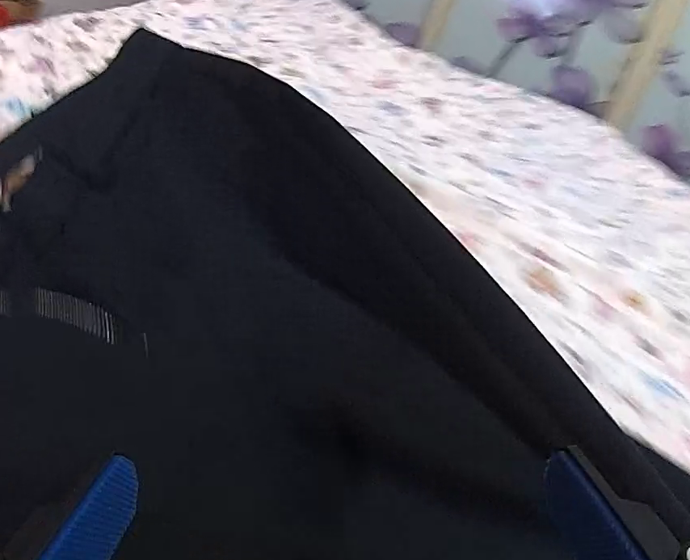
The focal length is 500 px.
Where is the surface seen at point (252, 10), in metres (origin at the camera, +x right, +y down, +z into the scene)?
(-0.153, -0.456, 0.739)

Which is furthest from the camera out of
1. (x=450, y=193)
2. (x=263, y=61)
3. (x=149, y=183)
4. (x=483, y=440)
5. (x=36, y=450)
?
(x=263, y=61)

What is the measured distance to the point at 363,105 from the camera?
0.597 m

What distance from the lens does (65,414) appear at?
162 millimetres

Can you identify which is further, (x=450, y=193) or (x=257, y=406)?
(x=450, y=193)

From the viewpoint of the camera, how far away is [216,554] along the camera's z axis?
142 millimetres

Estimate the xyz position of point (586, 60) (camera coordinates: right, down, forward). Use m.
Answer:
(0.961, -0.899, 1.691)

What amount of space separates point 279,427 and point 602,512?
137mm

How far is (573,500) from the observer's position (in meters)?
0.091

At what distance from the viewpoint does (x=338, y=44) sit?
2.560ft

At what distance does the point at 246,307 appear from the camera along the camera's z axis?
0.237 m

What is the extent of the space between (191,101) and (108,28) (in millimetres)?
317

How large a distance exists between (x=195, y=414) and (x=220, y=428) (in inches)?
0.46

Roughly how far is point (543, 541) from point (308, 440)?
0.109 meters

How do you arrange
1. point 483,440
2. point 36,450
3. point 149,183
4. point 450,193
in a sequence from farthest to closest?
point 450,193 → point 149,183 → point 483,440 → point 36,450

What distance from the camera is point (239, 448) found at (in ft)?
0.584

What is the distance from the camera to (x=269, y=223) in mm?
279

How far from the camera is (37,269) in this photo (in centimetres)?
22.4

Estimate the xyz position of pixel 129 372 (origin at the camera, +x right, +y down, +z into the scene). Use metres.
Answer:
(-0.089, 0.037, 0.188)

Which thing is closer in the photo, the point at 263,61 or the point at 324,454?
the point at 324,454

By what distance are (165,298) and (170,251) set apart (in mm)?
38

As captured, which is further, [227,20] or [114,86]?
[227,20]

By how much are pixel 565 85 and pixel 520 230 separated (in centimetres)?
169.5
